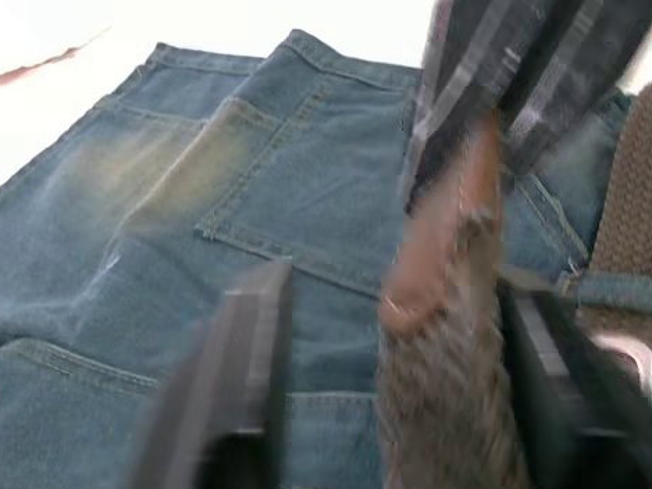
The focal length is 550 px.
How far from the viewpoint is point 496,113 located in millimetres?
93

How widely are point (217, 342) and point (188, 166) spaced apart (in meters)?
0.30

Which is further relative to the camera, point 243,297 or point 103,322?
point 103,322

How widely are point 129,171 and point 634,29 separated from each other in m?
0.34

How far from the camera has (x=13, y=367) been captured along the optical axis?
11.05 inches

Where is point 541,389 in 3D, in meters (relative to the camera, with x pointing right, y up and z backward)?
(0.026, -0.017, -0.065)

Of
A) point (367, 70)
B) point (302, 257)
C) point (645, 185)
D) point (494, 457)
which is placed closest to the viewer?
point (494, 457)

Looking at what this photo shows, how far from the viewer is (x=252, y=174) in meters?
0.33

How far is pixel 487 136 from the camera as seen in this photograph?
0.298ft

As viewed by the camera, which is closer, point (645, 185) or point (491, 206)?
point (491, 206)

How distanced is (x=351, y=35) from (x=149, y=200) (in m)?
0.20

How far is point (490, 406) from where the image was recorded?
0.07 metres

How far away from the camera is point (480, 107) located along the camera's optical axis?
0.09 metres

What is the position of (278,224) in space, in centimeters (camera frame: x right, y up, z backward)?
(-2.5, 1.1, -29.5)

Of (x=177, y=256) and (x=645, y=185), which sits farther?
(x=177, y=256)

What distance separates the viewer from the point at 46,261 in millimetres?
342

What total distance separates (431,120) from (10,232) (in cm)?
37.3

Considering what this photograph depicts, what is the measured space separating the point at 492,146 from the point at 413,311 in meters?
0.03

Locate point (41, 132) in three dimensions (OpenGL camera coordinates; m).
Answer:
(-0.248, 0.097, -0.476)

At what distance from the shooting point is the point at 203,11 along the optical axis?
1.753ft

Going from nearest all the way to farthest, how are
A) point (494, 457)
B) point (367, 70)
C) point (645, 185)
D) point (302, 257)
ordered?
point (494, 457)
point (645, 185)
point (302, 257)
point (367, 70)

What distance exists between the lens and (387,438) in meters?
0.08

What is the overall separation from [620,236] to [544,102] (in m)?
0.15
